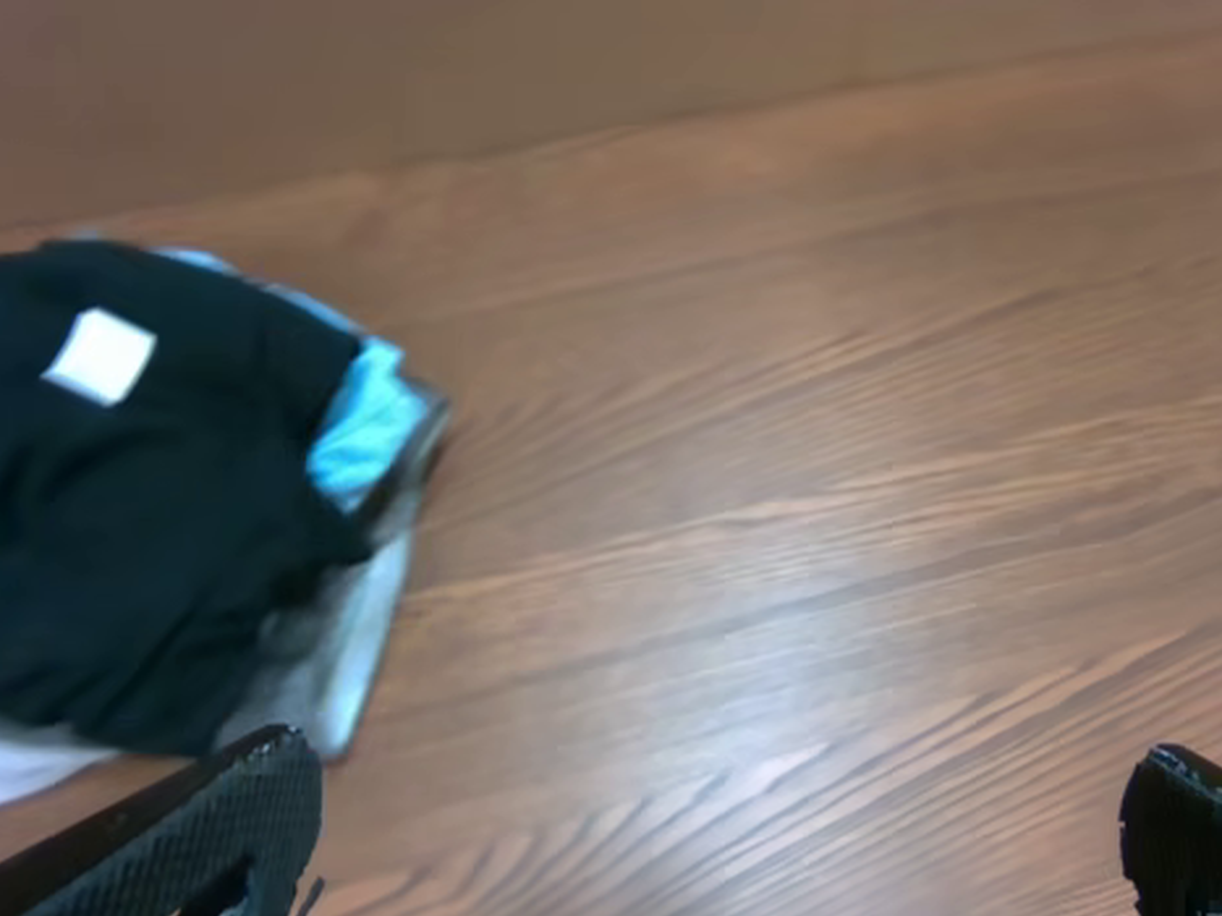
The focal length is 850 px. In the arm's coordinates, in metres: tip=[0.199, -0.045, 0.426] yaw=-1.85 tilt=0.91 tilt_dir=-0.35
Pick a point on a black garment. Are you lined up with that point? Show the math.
Black garment: pixel (105, 532)
Going straight down, the gripper lands at: (657, 861)
Offset right in the picture ≈ -0.239 m
Offset up in the picture ≈ 0.119 m
Picture right, in the arm's axes = (cos(yaw), sin(yaw)) = (cos(-1.85), sin(-1.85)) = (-0.276, -0.961)
Picture up, in the arm's axes = (-sin(yaw), cos(yaw)) = (0.961, -0.276)
Move = offset right × picture right + offset up × picture up = -0.239 × (-0.276, -0.961) + 0.119 × (0.961, -0.276) = (0.180, 0.197) m
Target = tip + move = (0.199, -0.045) + (0.180, 0.197) = (0.379, 0.152) m
Distance to move = √(0.180² + 0.197²) = 0.267 m
Lined up (within 0.02 m)? 0.267 ≥ 0.02, so no
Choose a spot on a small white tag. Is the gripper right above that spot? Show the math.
Small white tag: pixel (100, 365)
Going straight down, the gripper lands at: (657, 861)
Offset right in the picture ≈ -0.246 m
Offset up in the picture ≈ 0.183 m
Picture right, in the arm's axes = (cos(yaw), sin(yaw)) = (cos(-1.85), sin(-1.85)) = (-0.276, -0.961)
Picture up, in the arm's axes = (-sin(yaw), cos(yaw)) = (0.961, -0.276)
Move = offset right × picture right + offset up × picture up = -0.246 × (-0.276, -0.961) + 0.183 × (0.961, -0.276) = (0.244, 0.186) m
Target = tip + move = (0.199, -0.045) + (0.244, 0.186) = (0.443, 0.141) m
Distance to move = √(0.244² + 0.186²) = 0.307 m
Lined up (within 0.02 m)? 0.307 ≥ 0.02, so no
